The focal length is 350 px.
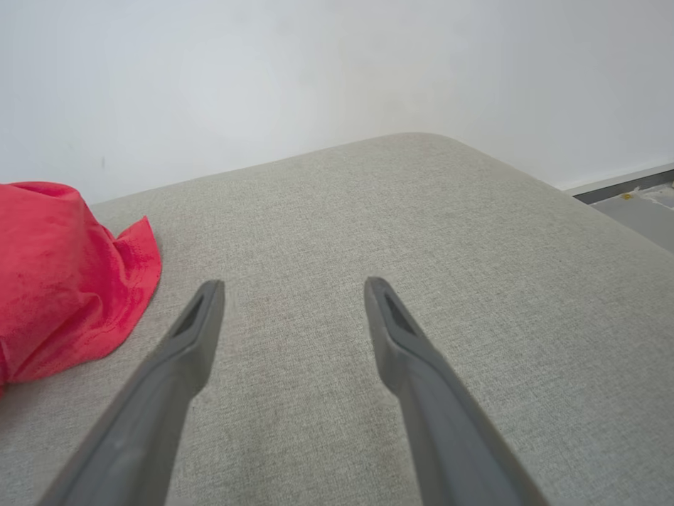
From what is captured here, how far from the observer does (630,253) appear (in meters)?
0.245

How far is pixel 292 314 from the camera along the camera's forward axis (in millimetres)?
208

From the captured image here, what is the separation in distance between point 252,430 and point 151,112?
1.712 ft

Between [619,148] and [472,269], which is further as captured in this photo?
[619,148]

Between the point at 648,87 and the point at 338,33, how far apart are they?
0.678 meters

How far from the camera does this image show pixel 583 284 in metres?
0.221

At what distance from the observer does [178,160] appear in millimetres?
556

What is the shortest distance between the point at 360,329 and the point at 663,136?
1036 millimetres

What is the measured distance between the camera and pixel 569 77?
68.9 centimetres

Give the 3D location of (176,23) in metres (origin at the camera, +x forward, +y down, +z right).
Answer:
(0.471, -0.314, -0.219)

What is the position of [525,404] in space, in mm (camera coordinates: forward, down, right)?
(160, 70, 87)

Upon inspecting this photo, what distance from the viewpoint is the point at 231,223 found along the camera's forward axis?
0.299 m

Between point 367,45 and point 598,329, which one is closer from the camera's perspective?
point 598,329

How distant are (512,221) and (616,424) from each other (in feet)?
0.538

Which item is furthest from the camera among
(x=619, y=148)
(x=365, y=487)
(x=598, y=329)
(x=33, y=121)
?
(x=619, y=148)

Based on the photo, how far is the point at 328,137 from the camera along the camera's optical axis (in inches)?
24.21

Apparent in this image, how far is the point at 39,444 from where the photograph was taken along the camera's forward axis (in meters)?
0.149

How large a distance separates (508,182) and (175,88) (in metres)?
0.468

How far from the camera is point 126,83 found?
0.484 meters

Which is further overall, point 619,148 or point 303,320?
point 619,148

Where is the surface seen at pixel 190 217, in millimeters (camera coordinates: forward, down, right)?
(320, -34, -139)

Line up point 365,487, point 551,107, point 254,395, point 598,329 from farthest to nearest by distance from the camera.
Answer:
point 551,107
point 598,329
point 254,395
point 365,487
